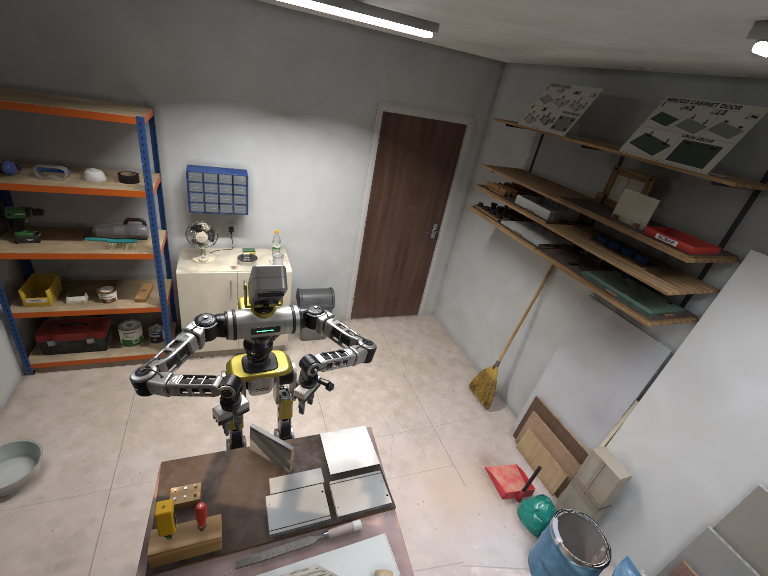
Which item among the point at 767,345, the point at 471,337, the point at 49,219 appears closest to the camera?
the point at 767,345

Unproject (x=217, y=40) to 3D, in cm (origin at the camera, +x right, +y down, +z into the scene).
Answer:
(-105.5, -156.8, 240.3)

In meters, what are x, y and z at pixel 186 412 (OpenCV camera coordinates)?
(-1.361, 0.858, 2.615)

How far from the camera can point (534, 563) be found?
2.078 m

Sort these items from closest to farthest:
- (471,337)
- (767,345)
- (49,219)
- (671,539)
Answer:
(767,345) < (671,539) < (49,219) < (471,337)

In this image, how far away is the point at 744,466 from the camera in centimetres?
168.0

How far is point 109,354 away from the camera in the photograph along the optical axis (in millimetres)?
2818

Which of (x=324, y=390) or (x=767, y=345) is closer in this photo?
(x=767, y=345)

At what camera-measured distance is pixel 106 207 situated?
2.662m

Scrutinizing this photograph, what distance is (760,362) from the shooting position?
163.9 centimetres

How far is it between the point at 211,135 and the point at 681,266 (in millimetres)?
2985

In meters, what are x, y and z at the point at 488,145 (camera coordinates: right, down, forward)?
(0.921, -1.256, 3.343)

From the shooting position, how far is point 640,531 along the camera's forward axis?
207.5 cm

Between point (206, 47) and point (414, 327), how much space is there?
114.39 inches

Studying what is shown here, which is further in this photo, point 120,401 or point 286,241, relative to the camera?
point 286,241

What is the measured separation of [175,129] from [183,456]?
2130 mm

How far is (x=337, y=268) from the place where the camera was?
11.678 ft

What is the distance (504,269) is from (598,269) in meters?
1.009

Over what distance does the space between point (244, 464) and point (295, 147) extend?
227.6 centimetres

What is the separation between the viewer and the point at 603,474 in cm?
212.9

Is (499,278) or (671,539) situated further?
(499,278)

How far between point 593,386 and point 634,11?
2014 mm

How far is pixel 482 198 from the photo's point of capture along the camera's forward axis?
344.1cm
